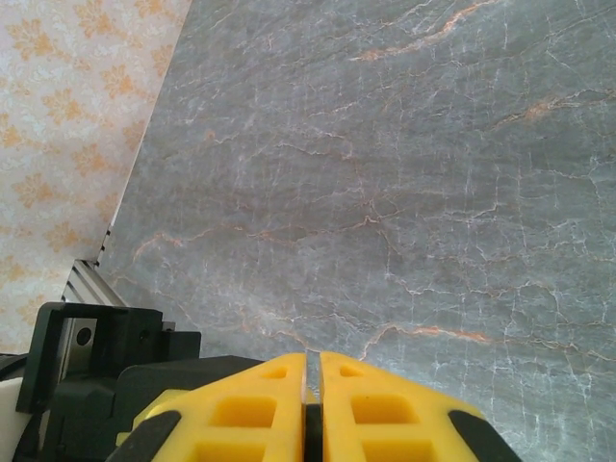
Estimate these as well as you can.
Tell me which of point (16,60) and point (446,262) sits nearer to the lens.
point (446,262)

Tell me which of point (201,362) and point (551,18) sits nearer to the lens.
point (201,362)

I'd like the distance from the camera to point (67,401).
about 11.1 centimetres

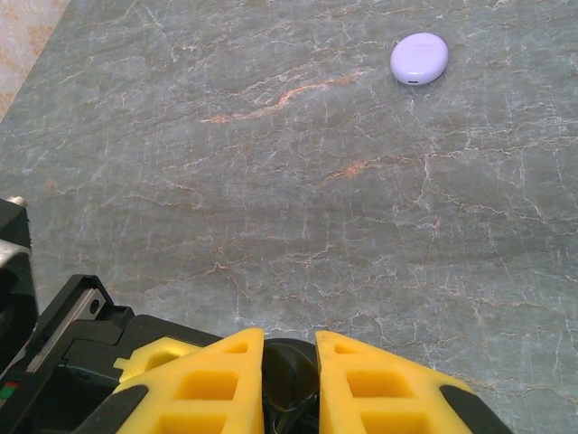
Tell me which of point (468,126) and point (271,90) sits nearer to the lens.
point (468,126)

Tell me which of point (98,393) and point (276,171) sits nearer to the lens.
point (98,393)

I'd like the distance from the camera to point (77,230).
about 40.0 centimetres

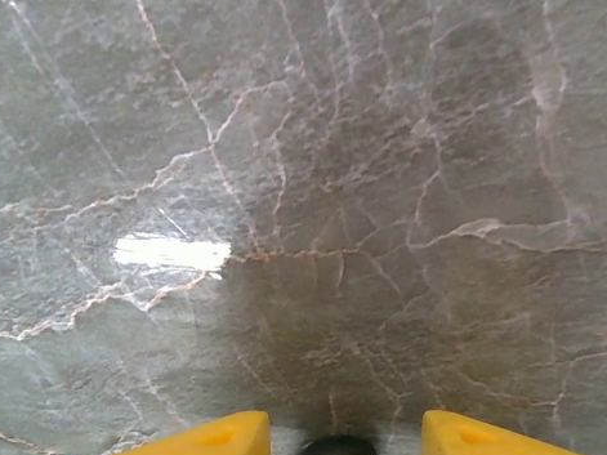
Tell me which of point (227,27) and point (16,378) sits nearer to the lens.
point (227,27)

Tell me which of point (110,308) and point (495,188) sits nearer to the lens.
point (495,188)

I'd like the distance from the camera to point (575,307).
about 7.8 centimetres

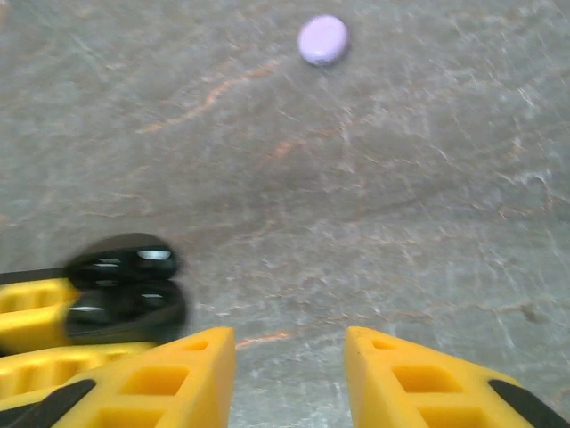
Tell me which of point (316,345) and point (64,364) sits nearer to the lens.
point (64,364)

Tell me which of point (422,50) and point (115,73) sits nearer to the lens.
point (422,50)

I'd like the distance from the camera to point (258,211).
about 32.5 centimetres

